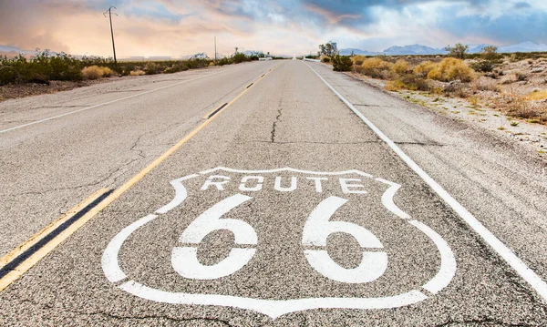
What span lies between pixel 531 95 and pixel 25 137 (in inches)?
596

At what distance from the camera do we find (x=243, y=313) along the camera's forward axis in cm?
217

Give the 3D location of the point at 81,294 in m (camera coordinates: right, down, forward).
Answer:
(-1.26, 0.86, 2.36)

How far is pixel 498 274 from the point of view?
2.56m

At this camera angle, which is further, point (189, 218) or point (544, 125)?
point (544, 125)

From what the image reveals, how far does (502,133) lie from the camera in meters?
7.36

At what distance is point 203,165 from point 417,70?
2710cm

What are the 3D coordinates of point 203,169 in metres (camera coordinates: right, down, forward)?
(-0.95, 0.09, 4.87)

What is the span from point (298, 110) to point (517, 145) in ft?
17.4

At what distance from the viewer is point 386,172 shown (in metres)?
4.77

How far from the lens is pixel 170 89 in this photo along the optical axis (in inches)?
651

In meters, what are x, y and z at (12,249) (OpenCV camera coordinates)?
(-2.14, 0.70, 2.93)

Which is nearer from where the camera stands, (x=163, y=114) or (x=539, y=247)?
(x=539, y=247)

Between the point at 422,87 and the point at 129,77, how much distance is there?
68.4 ft

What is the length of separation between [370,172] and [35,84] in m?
18.6

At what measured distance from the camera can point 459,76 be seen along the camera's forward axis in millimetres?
22234

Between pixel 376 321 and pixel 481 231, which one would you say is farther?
pixel 481 231

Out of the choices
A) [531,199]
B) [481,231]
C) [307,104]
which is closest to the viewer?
[481,231]

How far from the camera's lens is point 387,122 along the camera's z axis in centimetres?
821

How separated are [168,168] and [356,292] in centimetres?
335

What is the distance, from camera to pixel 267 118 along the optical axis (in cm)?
876

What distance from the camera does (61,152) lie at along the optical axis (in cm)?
594

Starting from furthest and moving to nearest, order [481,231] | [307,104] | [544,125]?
[307,104] > [544,125] > [481,231]
